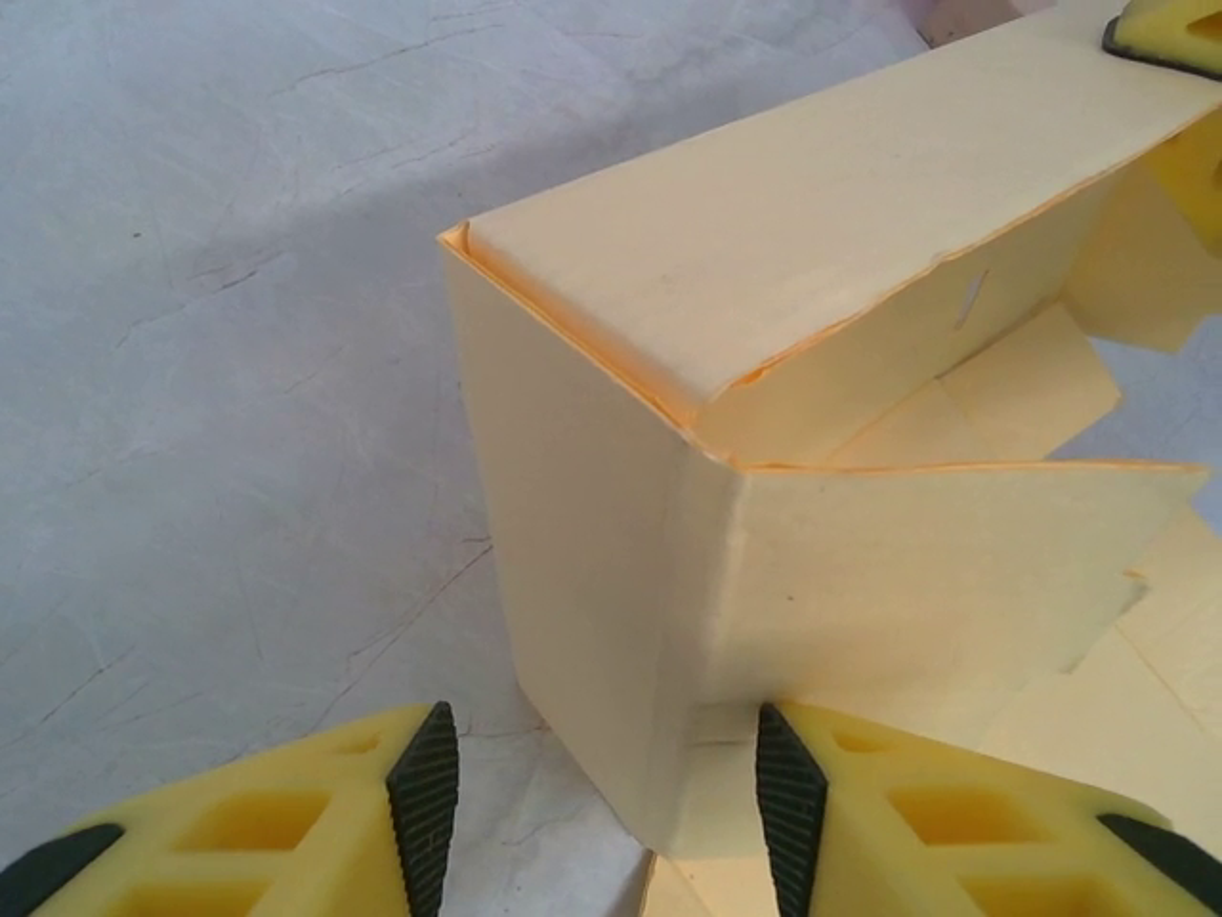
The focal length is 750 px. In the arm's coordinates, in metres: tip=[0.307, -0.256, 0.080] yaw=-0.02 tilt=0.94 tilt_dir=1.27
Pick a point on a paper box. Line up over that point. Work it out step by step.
Paper box: at (778, 358)
Spot straight below the gripper: (493, 768)
Error right in the image ~ -0.001 m
Error up in the image ~ 0.028 m
Image right, in the arm's axes = (cos(yaw), sin(yaw)) = (cos(-0.02), sin(-0.02)) = (1.000, -0.020)
Image up, in the arm's axes = (-sin(yaw), cos(yaw)) = (0.020, 1.000)
Move = error right * image right + error up * image up = -0.001 * (1.000, -0.020) + 0.028 * (0.020, 1.000) = (0.000, 0.028) m
Target = tip + move = (0.307, -0.256) + (0.000, 0.028) = (0.307, -0.228) m
Distance to move = sqrt(0.000**2 + 0.028**2) = 0.028 m
Lined up already (within 0.02 m)? 0.028 >= 0.02, so no
